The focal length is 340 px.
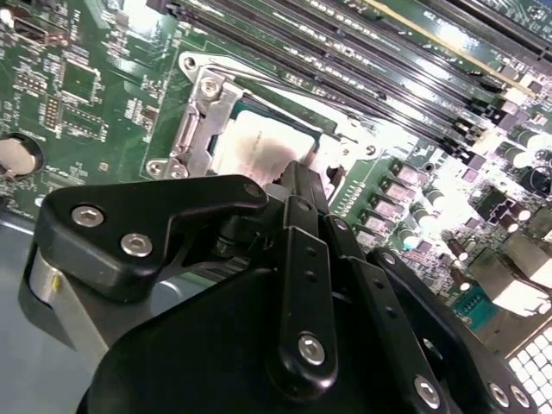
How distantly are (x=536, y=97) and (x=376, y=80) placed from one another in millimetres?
75

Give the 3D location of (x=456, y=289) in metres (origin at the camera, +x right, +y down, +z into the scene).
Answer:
(0.112, 0.053, 0.209)

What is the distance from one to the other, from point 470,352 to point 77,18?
0.192 metres

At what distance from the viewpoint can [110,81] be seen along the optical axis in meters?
0.159

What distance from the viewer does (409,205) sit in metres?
0.184

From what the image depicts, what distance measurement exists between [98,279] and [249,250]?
5.3cm

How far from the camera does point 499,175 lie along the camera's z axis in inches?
6.84

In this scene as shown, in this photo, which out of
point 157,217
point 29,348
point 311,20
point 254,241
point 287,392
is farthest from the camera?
point 29,348

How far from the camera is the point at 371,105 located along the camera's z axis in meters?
0.158

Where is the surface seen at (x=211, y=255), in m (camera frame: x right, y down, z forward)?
(-0.020, 0.017, 0.110)

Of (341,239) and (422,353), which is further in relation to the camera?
(341,239)

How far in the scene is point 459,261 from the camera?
19.9 centimetres

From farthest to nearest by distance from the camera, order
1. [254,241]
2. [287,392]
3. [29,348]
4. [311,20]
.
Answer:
[29,348], [311,20], [254,241], [287,392]

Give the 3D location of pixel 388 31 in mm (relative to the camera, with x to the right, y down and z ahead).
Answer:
(48, -73, 143)

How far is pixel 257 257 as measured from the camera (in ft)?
0.358

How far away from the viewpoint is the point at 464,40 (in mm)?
144

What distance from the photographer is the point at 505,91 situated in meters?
0.138

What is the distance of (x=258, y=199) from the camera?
11.4cm

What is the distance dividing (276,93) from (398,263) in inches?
3.59

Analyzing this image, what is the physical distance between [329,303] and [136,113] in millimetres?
135

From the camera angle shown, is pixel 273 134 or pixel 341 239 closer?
pixel 341 239

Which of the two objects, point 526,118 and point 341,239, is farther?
point 526,118

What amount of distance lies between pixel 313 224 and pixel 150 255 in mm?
58
